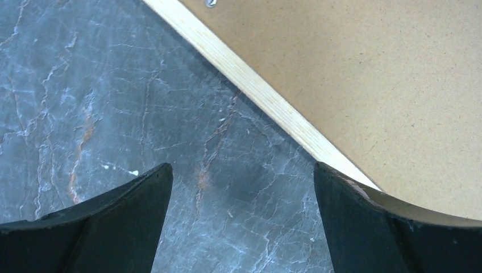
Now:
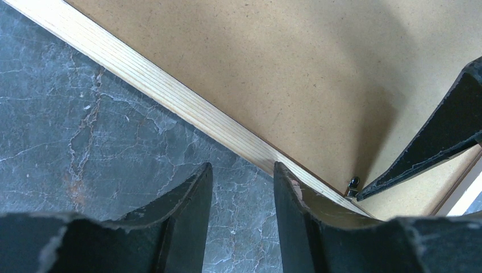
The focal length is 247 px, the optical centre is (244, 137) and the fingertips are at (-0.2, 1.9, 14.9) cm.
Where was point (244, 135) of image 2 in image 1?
[340, 159]
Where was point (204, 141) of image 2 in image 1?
[303, 158]
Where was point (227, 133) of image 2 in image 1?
[326, 156]
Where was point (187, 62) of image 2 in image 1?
[304, 95]
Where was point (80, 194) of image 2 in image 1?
[204, 182]
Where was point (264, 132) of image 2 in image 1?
[358, 160]
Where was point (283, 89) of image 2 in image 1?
[381, 125]
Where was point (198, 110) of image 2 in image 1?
[308, 134]
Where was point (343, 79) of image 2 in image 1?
[444, 123]
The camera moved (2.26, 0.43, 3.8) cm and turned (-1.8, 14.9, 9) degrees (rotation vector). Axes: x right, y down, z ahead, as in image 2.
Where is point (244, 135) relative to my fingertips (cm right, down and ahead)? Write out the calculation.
Match in image 1: (340, 159)
Lens distortion: small
Corrected for the turn = (340, 159) rotated by (1.8, -14.9, -9) degrees = (273, 141)
Parallax in x = 273 − 244 = 29 px
Pixels from centre = 273 − 244 = 29 px
Depth = (focal length × move right − pixels from centre × move ahead) ÷ parallax = (247 × 2.26 − 29 × 3.8) ÷ 29 = (558.22 − 110.2) ÷ 29 = 448.02 ÷ 29 = 15.4 cm
Right of the camera = (x − centre x) × depth ÷ focal length = (244 − 244) × 15.4 ÷ 247 = 0.0 cm
Down from the camera = (y − centre y) × depth ÷ focal length = (135 − 137) × 15.4 ÷ 247 = -0.1 cm
Offset = (right, down, depth) − fingertips = (0.0, -0.1, 15.4) − (-0.2, 1.9, 14.9) = (0.2, -2.0, 0.5) cm
Between the fingers? no
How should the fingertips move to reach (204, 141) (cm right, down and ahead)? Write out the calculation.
Match in image 1: (303, 158)
Lens distortion: small
Corrected for the turn = (303, 158) rotated by (1.8, -14.9, -9) degrees = (240, 145)
Parallax in x = 240 − 204 = 36 px
Pixels from centre = 240 − 244 = -4 px
Depth = (focal length × move right − pixels from centre × move ahead) ÷ parallax = (247 × 2.26 − (-4) × 3.8) ÷ 36 = (558.22 − (-15.2)) ÷ 36 = 573.42 ÷ 36 = 15.9 cm
Right of the camera = (x − centre x) × depth ÷ focal length = (204 − 244) × 15.9 ÷ 247 = -2.6 cm
Down from the camera = (y − centre y) × depth ÷ focal length = (141 − 137) × 15.9 ÷ 247 = 0.3 cm
Offset = (right, down, depth) − fingertips = (-2.6, 0.3, 15.9) − (-0.2, 1.9, 14.9) = (-2.4, -1.6, 1.0) cm
Between the fingers? no
